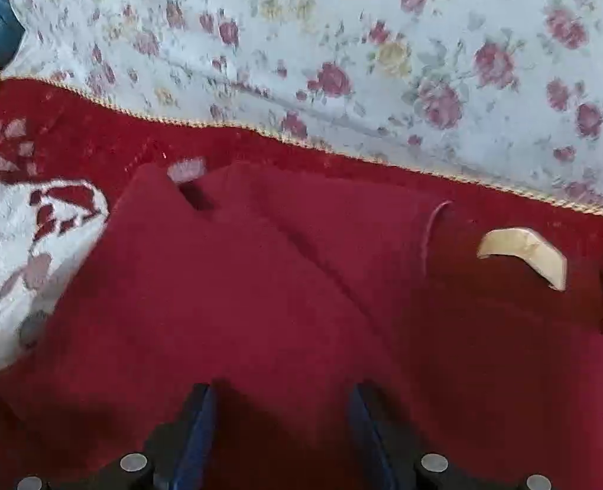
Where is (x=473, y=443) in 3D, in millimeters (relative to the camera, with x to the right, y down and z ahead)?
(60, 65, 100)

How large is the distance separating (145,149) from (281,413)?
27.4 centimetres

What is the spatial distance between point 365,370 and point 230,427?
52 mm

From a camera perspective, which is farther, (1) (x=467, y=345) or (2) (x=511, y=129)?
(2) (x=511, y=129)

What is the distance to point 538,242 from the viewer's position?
0.15m

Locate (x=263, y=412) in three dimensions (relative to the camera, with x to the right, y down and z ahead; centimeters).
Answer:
(-1.3, 5.7, 11.5)

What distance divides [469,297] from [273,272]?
86 mm

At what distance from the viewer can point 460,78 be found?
0.20 m

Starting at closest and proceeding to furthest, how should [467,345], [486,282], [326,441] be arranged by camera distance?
[326,441] < [467,345] < [486,282]

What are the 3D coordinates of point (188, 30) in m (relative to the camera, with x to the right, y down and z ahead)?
(-0.093, -0.192, 0.269)

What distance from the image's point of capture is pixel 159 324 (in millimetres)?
138

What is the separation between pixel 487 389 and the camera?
114mm

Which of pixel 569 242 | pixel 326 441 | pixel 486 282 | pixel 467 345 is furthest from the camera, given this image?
pixel 569 242

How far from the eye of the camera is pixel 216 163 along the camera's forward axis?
25.5cm

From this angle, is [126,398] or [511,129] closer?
[126,398]

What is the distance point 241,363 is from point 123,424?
52 millimetres

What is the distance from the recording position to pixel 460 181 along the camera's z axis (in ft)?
0.74

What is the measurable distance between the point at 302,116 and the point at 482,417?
9.15 inches

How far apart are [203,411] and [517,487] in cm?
8.6

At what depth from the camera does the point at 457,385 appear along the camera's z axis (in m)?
0.12

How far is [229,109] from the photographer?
0.29 m

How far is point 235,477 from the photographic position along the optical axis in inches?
3.97
